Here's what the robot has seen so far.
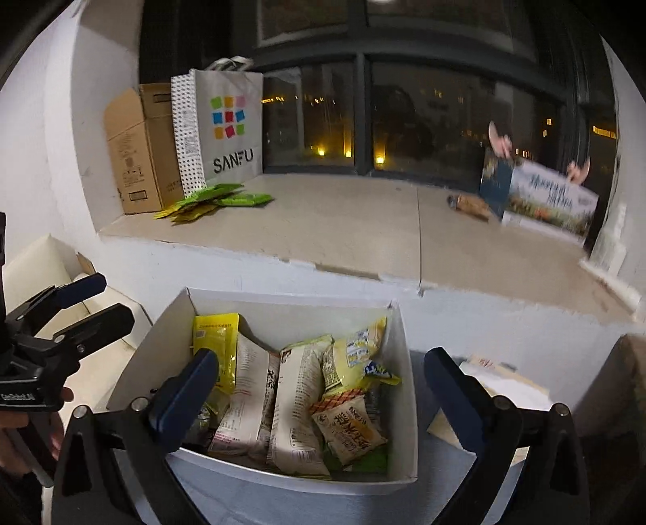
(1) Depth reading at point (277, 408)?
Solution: Approximately 8.9 in.
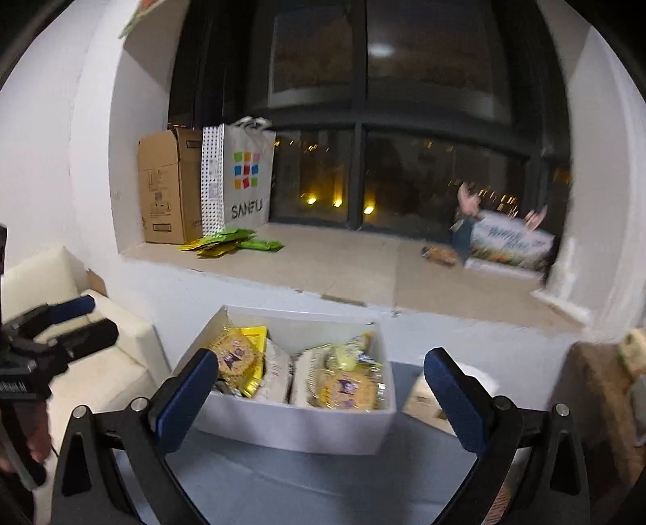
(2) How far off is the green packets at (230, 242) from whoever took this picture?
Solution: Approximately 26.8 in.
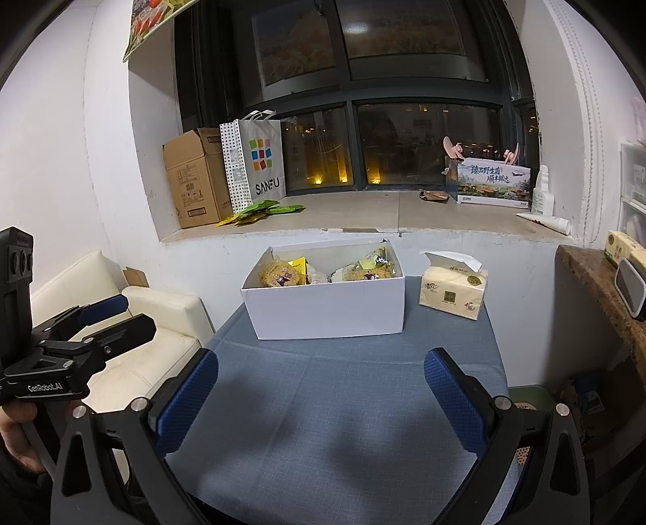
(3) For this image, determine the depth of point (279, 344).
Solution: Approximately 18.1 in.
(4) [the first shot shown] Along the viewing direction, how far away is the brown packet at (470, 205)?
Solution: Approximately 18.4 in.
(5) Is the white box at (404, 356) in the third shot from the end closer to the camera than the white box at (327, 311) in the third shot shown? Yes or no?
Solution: Yes.
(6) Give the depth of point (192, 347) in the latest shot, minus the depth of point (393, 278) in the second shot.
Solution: 13.6 in.
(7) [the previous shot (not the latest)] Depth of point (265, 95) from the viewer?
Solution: Approximately 42.0 in.
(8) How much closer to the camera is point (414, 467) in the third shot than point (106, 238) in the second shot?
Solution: 18.0 in.
